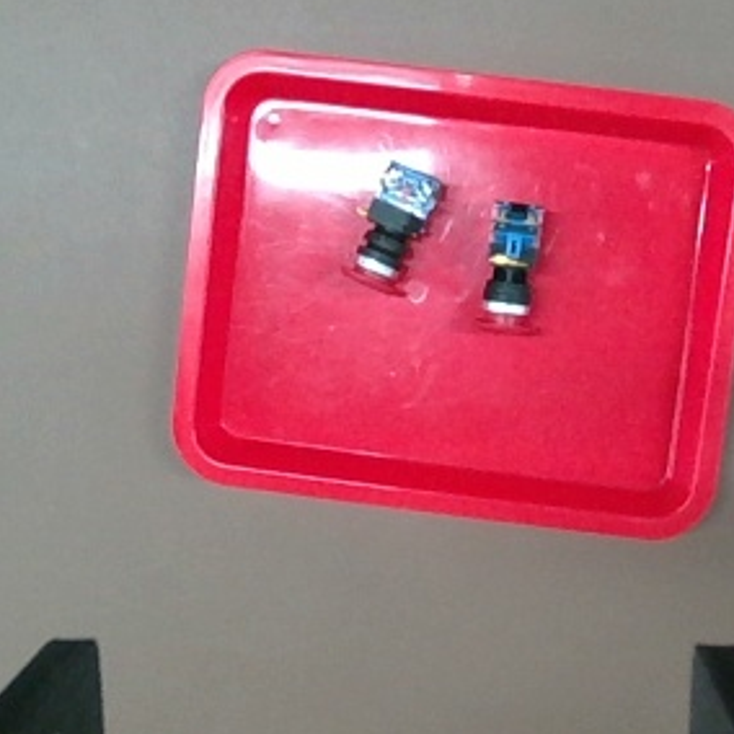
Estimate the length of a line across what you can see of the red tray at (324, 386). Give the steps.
Real span ≈ 26.2 cm
Edges: (437, 510), (489, 76)
Span in the image = √((489 − 437)² + (510 − 76)²) = 437 px
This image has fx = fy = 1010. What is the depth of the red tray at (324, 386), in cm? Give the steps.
Distance from the camera = focal length × real span ÷ span in the image = 1010 × 26.2 ÷ 437 = 60.6 cm
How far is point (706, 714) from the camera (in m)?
0.140
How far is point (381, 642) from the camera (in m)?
0.650
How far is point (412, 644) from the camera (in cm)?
64.9
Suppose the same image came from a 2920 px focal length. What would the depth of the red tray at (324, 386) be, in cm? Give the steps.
Distance from the camera = focal length × real span ÷ span in the image = 2920 × 26.2 ÷ 437 = 175.1 cm
